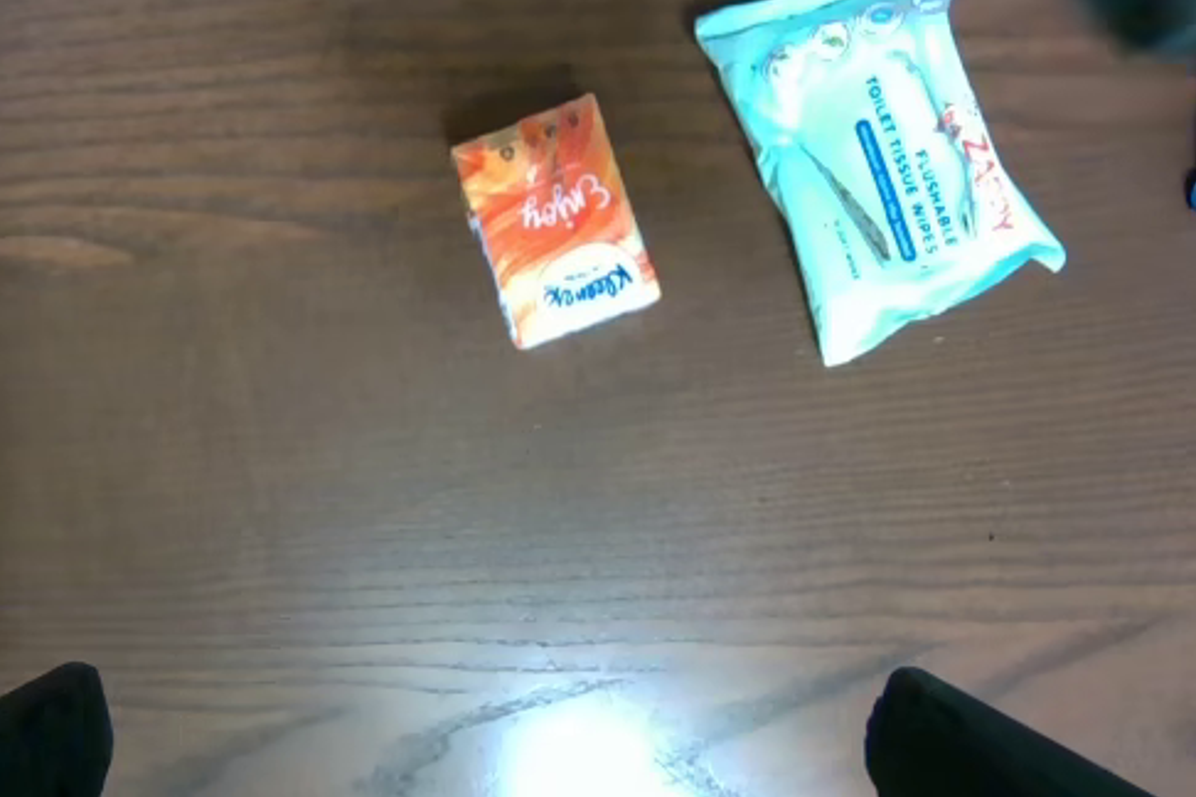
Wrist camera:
Across the image, toward the orange pack seen at 552,220, which way does the teal pack seen at 889,178 need to go? Left or right?
Answer: Left.
Does the orange pack seen at 552,220 measure over 0.04 m across? Write 1 for yes and 0 for no.
Answer: 1
